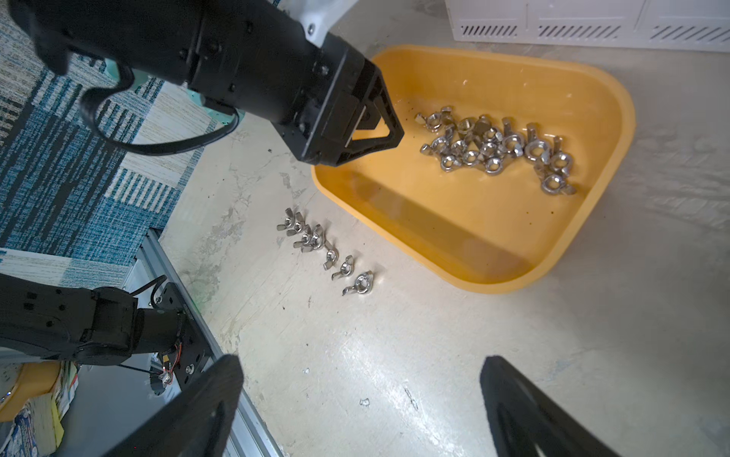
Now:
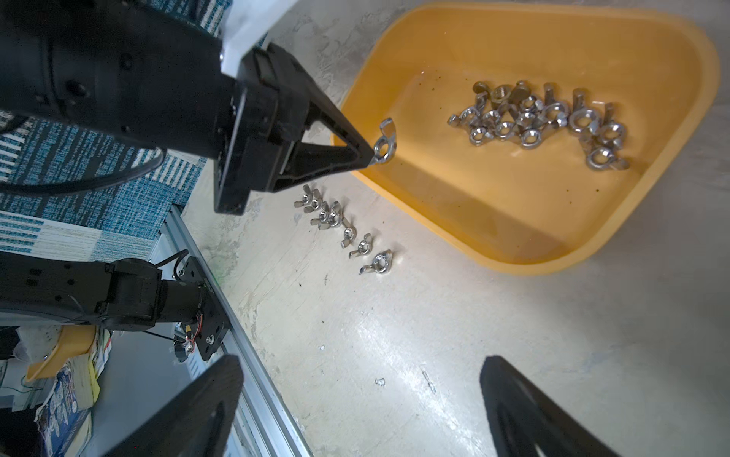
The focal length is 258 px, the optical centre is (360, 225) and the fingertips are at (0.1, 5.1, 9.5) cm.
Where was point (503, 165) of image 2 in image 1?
[471, 190]
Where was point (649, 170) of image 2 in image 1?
[589, 194]
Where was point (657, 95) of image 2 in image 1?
[594, 130]
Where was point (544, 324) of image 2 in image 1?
[513, 337]
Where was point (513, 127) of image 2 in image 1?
[478, 156]
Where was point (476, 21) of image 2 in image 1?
[441, 63]
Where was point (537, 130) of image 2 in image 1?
[499, 158]
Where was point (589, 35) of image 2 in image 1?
[535, 80]
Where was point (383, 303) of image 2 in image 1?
[365, 323]
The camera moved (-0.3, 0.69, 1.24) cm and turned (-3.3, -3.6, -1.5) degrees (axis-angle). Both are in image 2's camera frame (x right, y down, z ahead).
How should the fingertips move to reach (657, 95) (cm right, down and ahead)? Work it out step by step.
Match in image 1: (594, 130)
Lens distortion: small
Corrected for the turn = (594, 130) rotated by (3.3, 3.6, 1.5) degrees = (634, 113)
Disparity in x = 634 − 657 = -23 px
Pixels from centre = 634 − 360 = 274 px
Depth = (focal length × move right − pixels from centre × move ahead) ÷ disparity = (258 × (-0.3) − 274 × 1.24) ÷ (-23) = (-77.4 − 339.76) ÷ (-23) = -417.16 ÷ (-23) = 18.1 cm
Right of the camera ≈ 21.0 cm
Down from the camera ≈ -8.6 cm
From the fingertips = (right, down, depth) − fingertips = (21.0, -8.6, 18.1) − (0.1, 5.1, 9.5) = (20.9, -13.7, 8.6) cm
If I closed now, would that point be between the fingertips? no
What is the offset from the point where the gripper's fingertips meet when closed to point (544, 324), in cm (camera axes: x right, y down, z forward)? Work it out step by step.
Match in image 1: (513, 337)
Lens distortion: small
Corrected for the turn = (513, 337) rotated by (3.3, 3.6, 1.5) degrees = (529, 328)
Disparity in x = 529 − 544 = -15 px
Pixels from centre = 529 − 360 = 169 px
Depth = (focal length × move right − pixels from centre × move ahead) ÷ disparity = (258 × (-0.3) − 169 × 1.24) ÷ (-15) = (-77.4 − 209.56) ÷ (-15) = -286.96 ÷ (-15) = 19.1 cm
Right of the camera ≈ 13.7 cm
Down from the camera ≈ 6.8 cm
From the fingertips = (right, down, depth) − fingertips = (13.7, 6.8, 19.1) − (0.1, 5.1, 9.5) = (13.6, 1.7, 9.6) cm
If I closed now, would that point be between the fingertips? no
